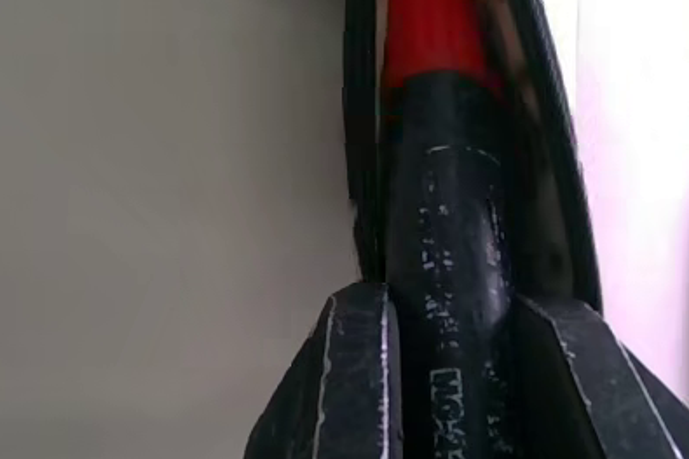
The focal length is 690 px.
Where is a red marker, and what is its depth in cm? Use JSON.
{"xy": [431, 35], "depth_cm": 10.5}
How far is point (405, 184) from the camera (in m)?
0.096
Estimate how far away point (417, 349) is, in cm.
8.2
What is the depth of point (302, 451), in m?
0.061
